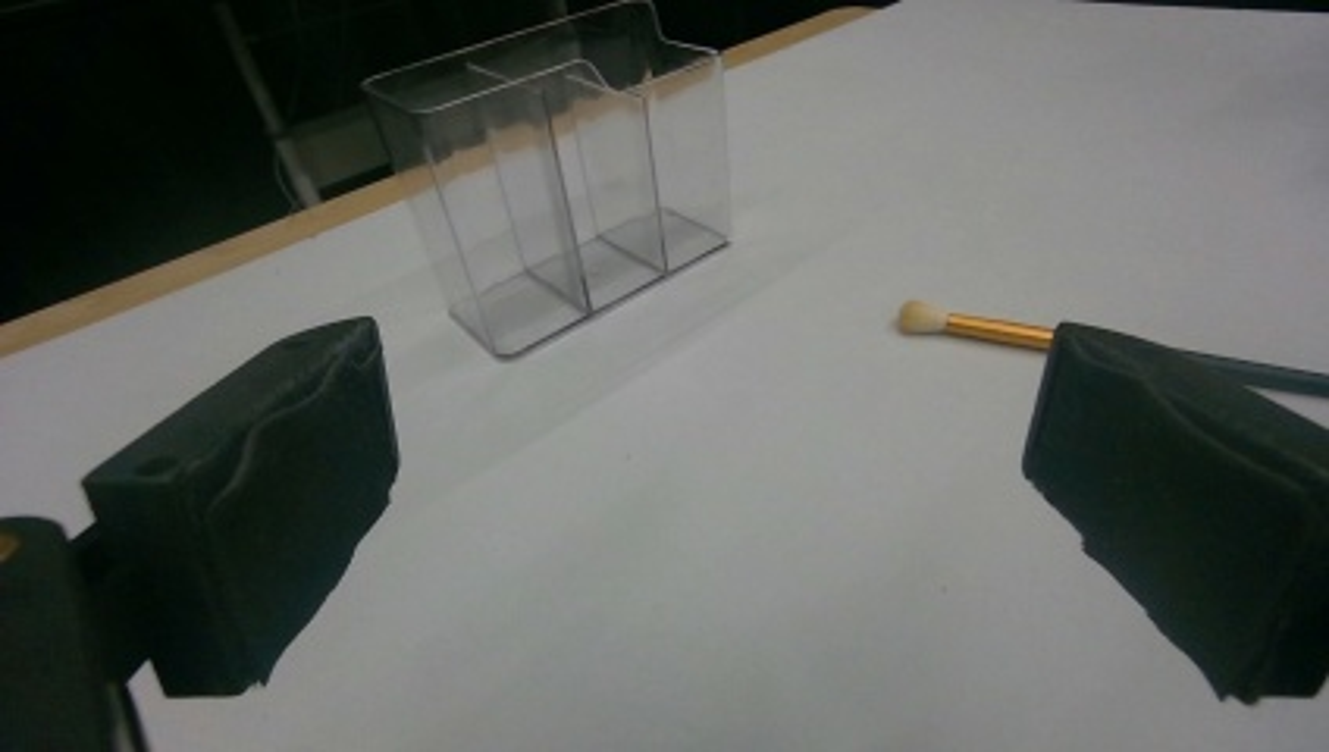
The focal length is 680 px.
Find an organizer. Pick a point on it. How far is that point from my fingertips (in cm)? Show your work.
Where the fingertips would meet: pixel (694, 346), depth ≈ 10.8 cm
Organizer: pixel (550, 130), depth ≈ 23.5 cm
Ahead = object depth - fingertip depth = 23.5 - 10.8 = 12.7 cm
Right of the fingertips ≈ -4.4 cm
Down from the fingertips ≈ -8.1 cm
Distance = sqrt(ahead^2 + right^2 + down^2) = sqrt(12.7^2 + (-4.4)^2 + (-8.1)^2) = 15.7 cm
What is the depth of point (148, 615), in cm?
6.1
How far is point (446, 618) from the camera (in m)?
0.18
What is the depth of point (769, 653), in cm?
16.7
